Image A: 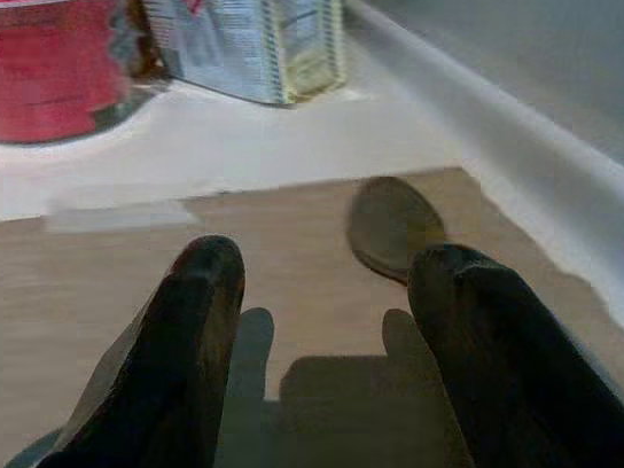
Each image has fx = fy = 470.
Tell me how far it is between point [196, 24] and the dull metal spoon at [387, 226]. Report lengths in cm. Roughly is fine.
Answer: ~22 cm
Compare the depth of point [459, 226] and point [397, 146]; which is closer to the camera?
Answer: Point [459, 226]
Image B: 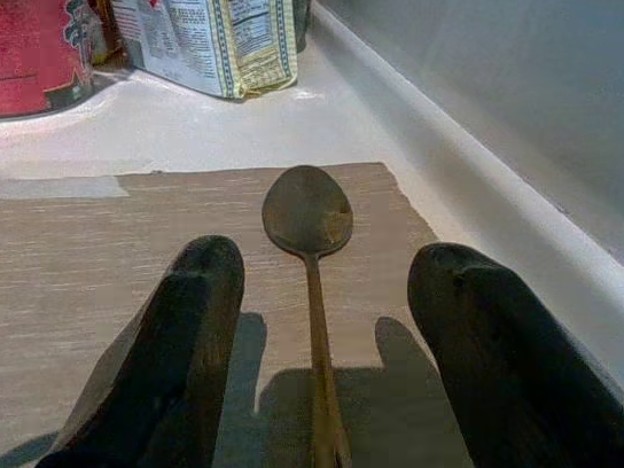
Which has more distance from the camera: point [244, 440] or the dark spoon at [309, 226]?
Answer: The dark spoon at [309, 226]
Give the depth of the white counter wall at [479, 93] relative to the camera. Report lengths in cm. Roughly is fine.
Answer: ~22 cm
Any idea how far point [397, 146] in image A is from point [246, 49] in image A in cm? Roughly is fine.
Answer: ~12 cm
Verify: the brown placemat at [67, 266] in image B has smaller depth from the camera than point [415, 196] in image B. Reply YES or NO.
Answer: YES
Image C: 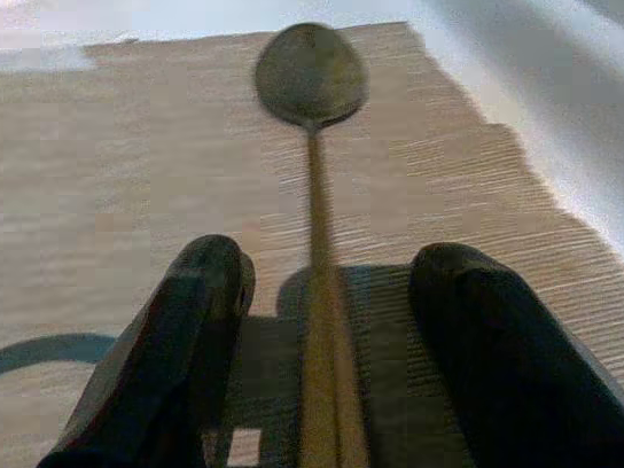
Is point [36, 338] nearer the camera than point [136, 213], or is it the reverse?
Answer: Point [36, 338]
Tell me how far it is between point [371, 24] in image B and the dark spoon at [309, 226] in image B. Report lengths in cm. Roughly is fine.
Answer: ~21 cm
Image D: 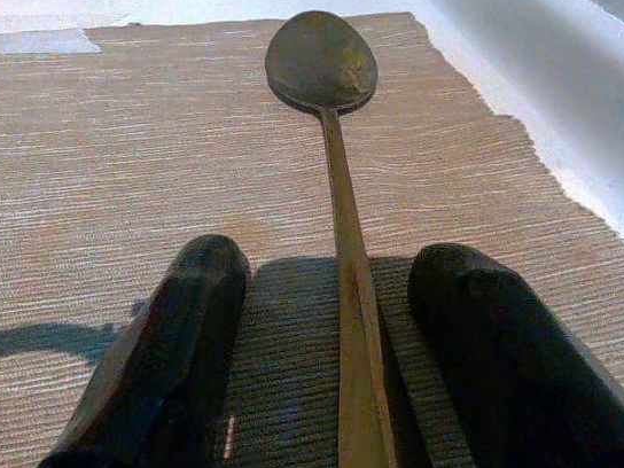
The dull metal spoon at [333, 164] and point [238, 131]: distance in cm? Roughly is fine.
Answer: ~3 cm
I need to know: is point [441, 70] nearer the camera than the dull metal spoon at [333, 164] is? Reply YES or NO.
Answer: NO
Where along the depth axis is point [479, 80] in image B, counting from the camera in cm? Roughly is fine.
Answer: ~22 cm
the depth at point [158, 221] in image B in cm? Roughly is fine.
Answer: ~21 cm
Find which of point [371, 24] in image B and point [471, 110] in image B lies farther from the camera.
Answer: Point [371, 24] in image B
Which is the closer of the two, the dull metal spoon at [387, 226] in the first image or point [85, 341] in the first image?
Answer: Point [85, 341] in the first image
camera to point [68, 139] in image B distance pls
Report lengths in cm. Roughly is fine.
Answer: ~28 cm
